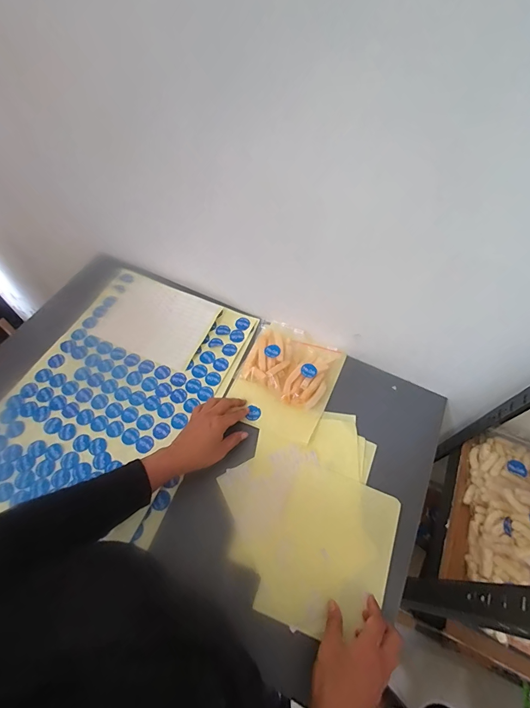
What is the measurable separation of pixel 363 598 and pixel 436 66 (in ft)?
2.51

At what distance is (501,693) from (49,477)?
1.46 meters

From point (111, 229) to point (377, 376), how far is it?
3.465 ft

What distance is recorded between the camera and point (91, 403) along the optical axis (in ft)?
1.92

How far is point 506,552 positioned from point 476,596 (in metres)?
0.11

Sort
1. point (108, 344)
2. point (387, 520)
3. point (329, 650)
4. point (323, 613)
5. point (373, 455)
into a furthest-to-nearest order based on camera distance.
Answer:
point (108, 344) > point (373, 455) > point (387, 520) > point (323, 613) > point (329, 650)

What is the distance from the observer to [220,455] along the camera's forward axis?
1.683ft

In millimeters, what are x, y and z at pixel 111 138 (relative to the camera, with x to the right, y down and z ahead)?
(-400, -559, 918)

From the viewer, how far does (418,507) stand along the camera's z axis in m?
0.52

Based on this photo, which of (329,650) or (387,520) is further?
(387,520)

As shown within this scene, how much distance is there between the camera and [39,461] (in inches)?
21.33

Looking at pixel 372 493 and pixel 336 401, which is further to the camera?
pixel 336 401

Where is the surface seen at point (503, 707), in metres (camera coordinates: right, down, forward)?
(0.719, 1.063, 1.030)

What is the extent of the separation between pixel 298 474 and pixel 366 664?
0.755 feet

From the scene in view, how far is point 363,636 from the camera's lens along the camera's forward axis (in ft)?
1.31

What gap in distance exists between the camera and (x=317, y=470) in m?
0.55

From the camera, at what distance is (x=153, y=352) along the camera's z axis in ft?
2.10

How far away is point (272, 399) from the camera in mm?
596

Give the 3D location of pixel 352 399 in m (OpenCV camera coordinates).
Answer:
(0.154, 0.080, 0.612)

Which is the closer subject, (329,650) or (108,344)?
(329,650)

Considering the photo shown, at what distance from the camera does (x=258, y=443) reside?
0.56m

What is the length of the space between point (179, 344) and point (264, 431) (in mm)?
225

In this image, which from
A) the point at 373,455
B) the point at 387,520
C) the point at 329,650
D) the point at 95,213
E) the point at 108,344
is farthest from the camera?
the point at 95,213
